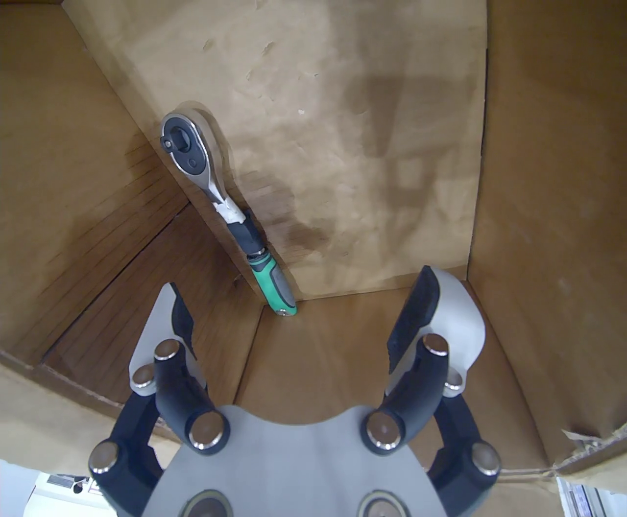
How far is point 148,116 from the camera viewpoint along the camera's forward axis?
0.158 m

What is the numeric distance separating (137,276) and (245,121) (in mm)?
127

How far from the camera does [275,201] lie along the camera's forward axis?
193 millimetres

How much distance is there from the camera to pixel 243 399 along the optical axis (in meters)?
0.217

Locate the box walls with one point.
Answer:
(539, 196)

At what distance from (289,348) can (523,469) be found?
0.188 metres

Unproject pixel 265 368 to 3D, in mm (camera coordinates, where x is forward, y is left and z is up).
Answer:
(231, 38, -103)

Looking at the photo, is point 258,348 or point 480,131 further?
point 258,348

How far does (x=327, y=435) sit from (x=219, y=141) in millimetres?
180

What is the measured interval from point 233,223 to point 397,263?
0.497ft

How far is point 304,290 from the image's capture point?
0.263 m

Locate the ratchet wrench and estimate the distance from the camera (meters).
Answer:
(216, 196), 0.175 meters

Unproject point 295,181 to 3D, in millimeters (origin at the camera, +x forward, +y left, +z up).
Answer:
(179, 7, 61)

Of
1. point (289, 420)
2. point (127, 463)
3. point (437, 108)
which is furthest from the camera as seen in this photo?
point (289, 420)

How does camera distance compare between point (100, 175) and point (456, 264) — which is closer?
point (100, 175)

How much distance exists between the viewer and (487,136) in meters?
0.139

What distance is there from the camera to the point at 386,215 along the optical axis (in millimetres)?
189

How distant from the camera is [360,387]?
0.193 meters

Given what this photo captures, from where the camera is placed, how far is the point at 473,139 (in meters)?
0.144
